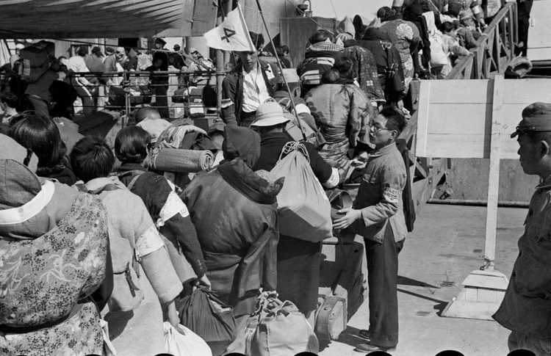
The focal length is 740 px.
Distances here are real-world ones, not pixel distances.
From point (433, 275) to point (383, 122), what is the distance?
3.19m

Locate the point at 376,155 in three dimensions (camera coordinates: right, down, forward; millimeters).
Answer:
(825, -186, 6031)

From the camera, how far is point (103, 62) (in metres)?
17.3

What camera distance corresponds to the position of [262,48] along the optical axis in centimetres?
1552

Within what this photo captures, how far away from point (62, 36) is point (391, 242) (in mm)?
5313

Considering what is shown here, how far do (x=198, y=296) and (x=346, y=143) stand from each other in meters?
3.87

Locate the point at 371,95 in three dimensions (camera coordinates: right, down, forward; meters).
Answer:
(1.24, -1.06, 9.55)

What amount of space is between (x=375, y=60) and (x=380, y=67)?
18 cm

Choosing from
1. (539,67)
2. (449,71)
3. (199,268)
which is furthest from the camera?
(539,67)

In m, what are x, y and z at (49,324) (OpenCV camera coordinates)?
(-0.96, 0.62, 3.14)

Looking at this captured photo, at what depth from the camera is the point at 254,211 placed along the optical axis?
4.96 m

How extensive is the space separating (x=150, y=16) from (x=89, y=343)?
5.54m

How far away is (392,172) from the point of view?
19.4 feet

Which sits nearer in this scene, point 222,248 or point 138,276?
point 138,276

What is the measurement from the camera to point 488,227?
7.16 meters

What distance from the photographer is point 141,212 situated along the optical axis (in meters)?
3.90

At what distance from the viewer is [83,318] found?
3.27 metres

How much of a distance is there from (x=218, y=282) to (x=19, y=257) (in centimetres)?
216

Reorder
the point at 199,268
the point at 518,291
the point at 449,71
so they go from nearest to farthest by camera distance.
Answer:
the point at 518,291 → the point at 199,268 → the point at 449,71

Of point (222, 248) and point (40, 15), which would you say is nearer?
point (222, 248)

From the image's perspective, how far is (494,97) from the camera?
705 centimetres

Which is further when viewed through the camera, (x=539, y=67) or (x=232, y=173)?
(x=539, y=67)

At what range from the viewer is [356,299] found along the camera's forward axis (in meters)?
7.06
